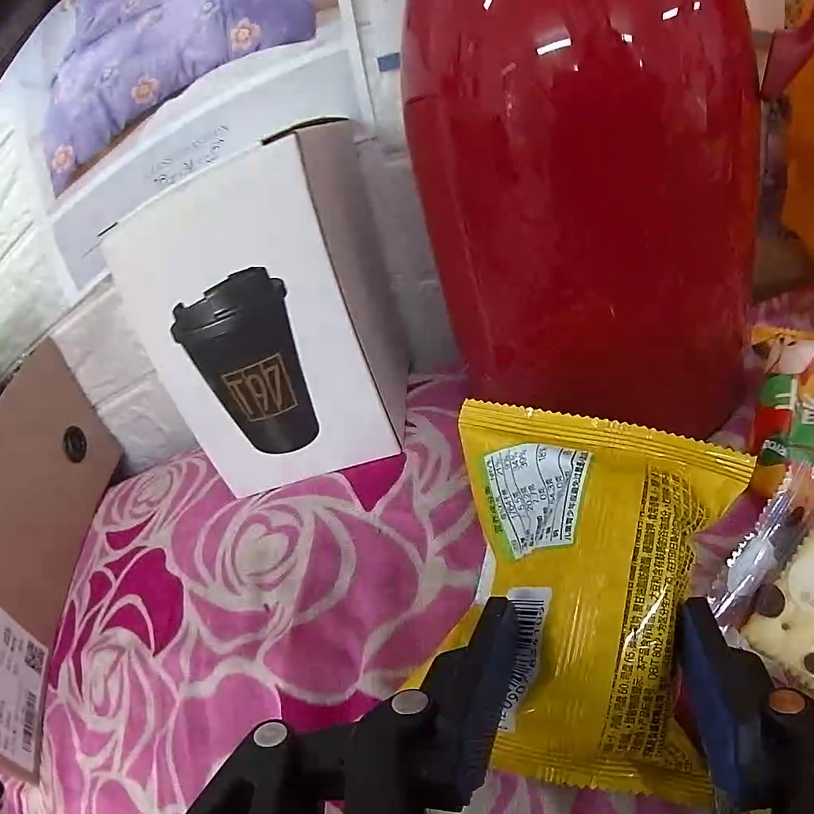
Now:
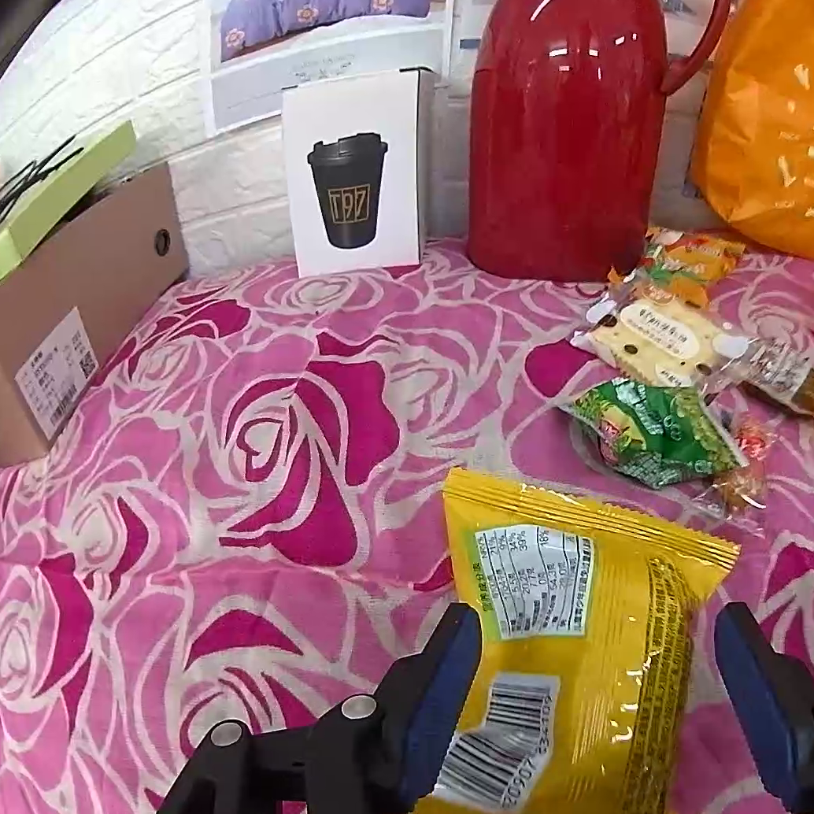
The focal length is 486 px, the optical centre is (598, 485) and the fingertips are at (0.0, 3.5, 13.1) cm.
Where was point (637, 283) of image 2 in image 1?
[794, 481]
